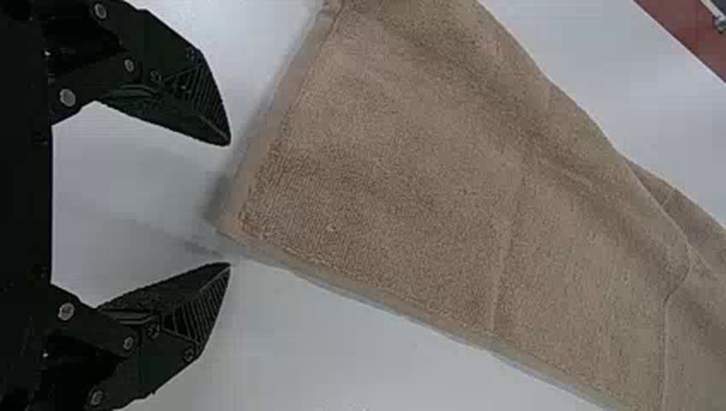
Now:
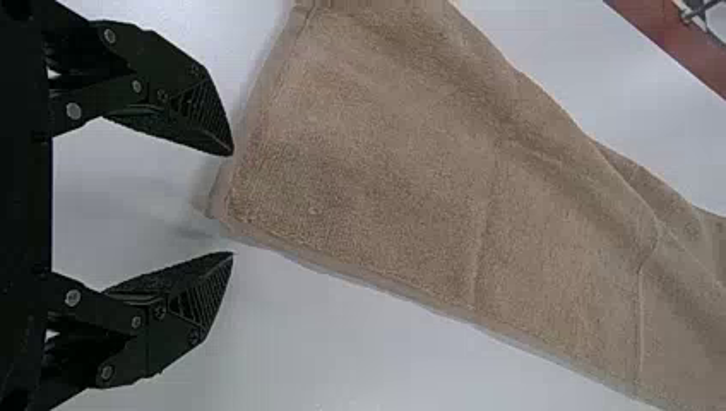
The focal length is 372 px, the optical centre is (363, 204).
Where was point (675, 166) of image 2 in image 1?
[711, 191]
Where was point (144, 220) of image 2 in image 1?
[154, 232]
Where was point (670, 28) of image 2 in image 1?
[705, 36]
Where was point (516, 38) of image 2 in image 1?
[550, 49]
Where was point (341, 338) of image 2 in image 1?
[352, 363]
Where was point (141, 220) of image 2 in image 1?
[150, 232]
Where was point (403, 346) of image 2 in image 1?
[415, 374]
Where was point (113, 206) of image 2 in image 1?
[123, 217]
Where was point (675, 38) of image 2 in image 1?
[710, 47]
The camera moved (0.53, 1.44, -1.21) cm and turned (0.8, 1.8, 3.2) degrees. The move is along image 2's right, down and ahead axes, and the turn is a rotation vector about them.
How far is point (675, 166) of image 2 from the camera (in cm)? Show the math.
Match in image 1: (711, 191)
Lens distortion: small
With the camera's turn undone = (711, 191) rotated by (-0.8, -1.8, -3.2) degrees = (688, 178)
Parallax in x = 688 − 675 = 13 px
Pixels from centre = 688 − 363 = 325 px
Depth = (focal length × move right − pixels from centre × move ahead) ÷ parallax = (372 × 0.53 − 325 × (-1.21)) ÷ 13 = (197.16 − (-393.25)) ÷ 13 = 590.41 ÷ 13 = 45.4 cm
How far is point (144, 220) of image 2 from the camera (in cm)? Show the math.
Match in image 1: (154, 232)
Lens distortion: small
With the camera's turn undone = (154, 232) rotated by (-0.8, -1.8, -3.2) degrees = (140, 250)
Parallax in y = 250 − 220 = 30 px
Pixels from centre = 250 − 204 = 46 px
Depth = (focal length × move down − pixels from centre × move ahead) ÷ parallax = (372 × 1.44 − 46 × (-1.21)) ÷ 30 = (535.68 − (-55.66)) ÷ 30 = 591.34 ÷ 30 = 19.7 cm
